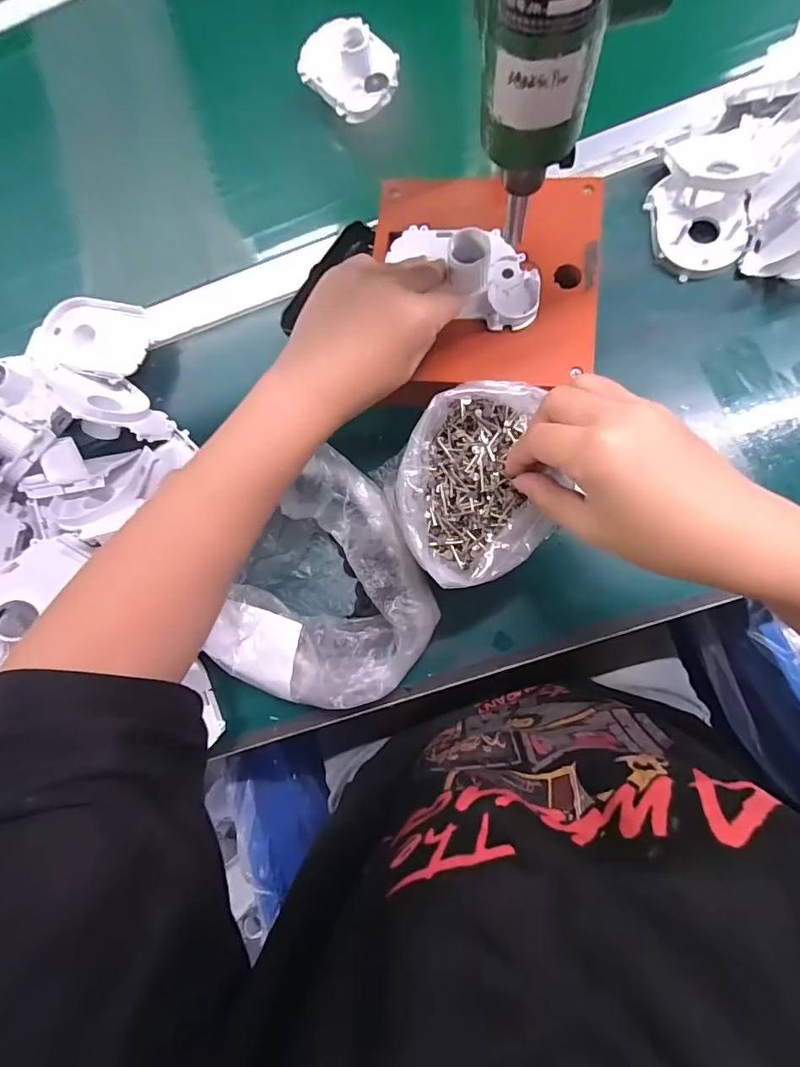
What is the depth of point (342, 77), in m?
0.395
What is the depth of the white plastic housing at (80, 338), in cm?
41.0
